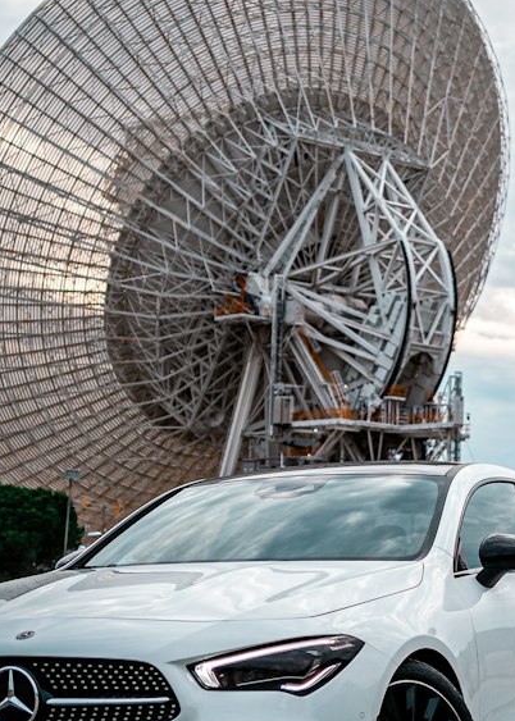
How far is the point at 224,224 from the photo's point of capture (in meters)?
37.3

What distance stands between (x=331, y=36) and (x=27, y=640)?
106ft

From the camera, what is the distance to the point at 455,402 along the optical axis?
38.4m

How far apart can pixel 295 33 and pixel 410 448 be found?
9.56 m

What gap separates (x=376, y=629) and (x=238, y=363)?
1358 inches

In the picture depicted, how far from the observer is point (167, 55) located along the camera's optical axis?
35.3 m

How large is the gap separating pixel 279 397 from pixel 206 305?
260 cm

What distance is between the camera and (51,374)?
3893 cm

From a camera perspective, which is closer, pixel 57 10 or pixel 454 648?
pixel 454 648

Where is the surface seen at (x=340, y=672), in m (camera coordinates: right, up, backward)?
(0.27, -1.03, -5.77)

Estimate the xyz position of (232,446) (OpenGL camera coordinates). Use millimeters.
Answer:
(-561, -1918, -39081)

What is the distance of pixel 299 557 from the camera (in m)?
6.79

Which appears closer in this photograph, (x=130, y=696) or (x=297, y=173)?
(x=130, y=696)

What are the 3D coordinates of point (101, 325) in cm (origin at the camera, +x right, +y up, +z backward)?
(-345, 77, -3844)

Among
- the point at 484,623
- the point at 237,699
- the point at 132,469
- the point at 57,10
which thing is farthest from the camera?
the point at 132,469

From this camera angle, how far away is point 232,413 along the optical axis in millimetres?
41520

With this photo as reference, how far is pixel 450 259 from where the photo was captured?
1488 inches

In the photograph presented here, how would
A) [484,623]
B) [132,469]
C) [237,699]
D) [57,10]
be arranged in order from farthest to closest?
[132,469], [57,10], [484,623], [237,699]

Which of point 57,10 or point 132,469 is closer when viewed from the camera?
point 57,10

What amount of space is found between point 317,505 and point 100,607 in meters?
1.47

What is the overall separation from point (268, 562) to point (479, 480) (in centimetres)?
127

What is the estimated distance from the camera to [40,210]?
36168mm

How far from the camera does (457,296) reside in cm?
3954
